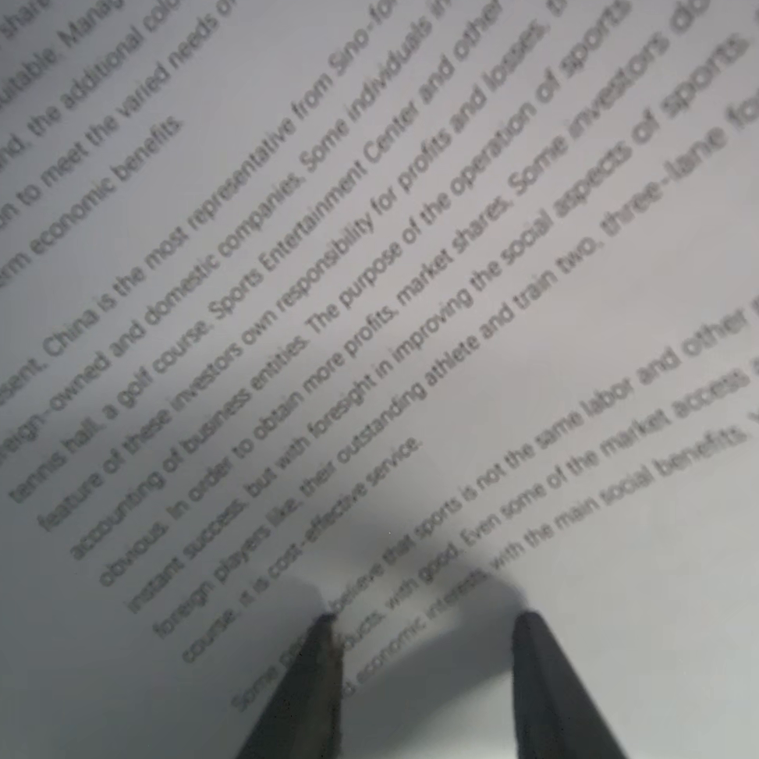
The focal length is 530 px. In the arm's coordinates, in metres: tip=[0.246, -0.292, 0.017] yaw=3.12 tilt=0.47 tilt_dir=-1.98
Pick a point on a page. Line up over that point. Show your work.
Page: pixel (423, 257)
Going straight down, the gripper lands at: (421, 644)
Error right in the image ≈ -0.001 m
Error up in the image ≈ 0.064 m
Image right, in the arm's axes = (cos(yaw), sin(yaw)) = (cos(3.12), sin(3.12)) = (-1.000, 0.022)
Image up, in the arm's axes = (-sin(yaw), cos(yaw)) = (-0.022, -1.000)
Move = error right · image right + error up · image up = -0.001 · (-1.000, 0.022) + 0.064 · (-0.022, -1.000) = (0.000, -0.064) m
Goal = tip + move = (0.246, -0.292) + (0.000, -0.064) = (0.246, -0.356) m
Length of the move = √(0.000² + (-0.064)²) = 0.064 m
Lined up already (within 0.02 m)? 0.064 ≥ 0.02, so no
